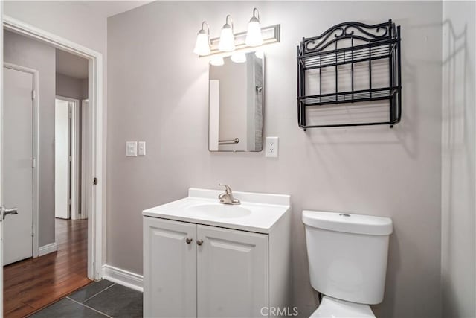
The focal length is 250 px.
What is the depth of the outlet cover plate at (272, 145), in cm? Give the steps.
Edges: (272, 136), (271, 157)
True size ≈ 13.4 cm
Size in pixels = √((272 − 271)² + (157 − 136)²) = 21 px
Depth = focal length × true size / size in pixels = 250 × 13.4 / 21 = 159.5 cm
